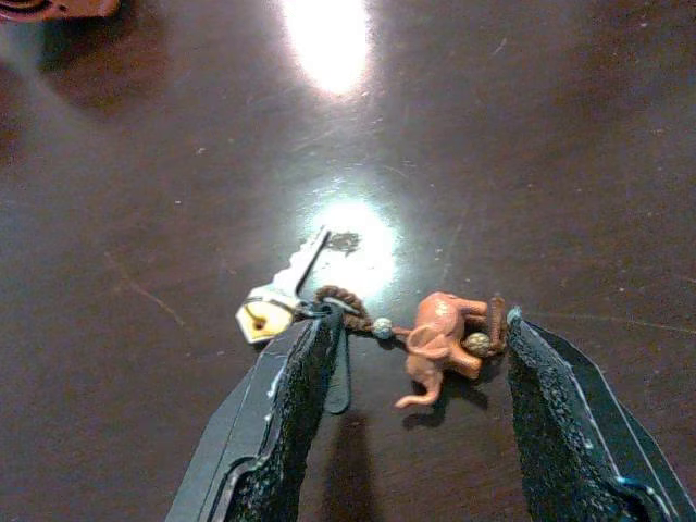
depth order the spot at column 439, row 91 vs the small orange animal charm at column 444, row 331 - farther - the spot at column 439, row 91
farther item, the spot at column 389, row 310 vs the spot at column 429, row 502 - the spot at column 389, row 310
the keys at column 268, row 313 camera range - 14.7 cm
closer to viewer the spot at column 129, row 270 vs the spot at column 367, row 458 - the spot at column 367, row 458
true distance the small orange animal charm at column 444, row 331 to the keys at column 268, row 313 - 5.9 cm
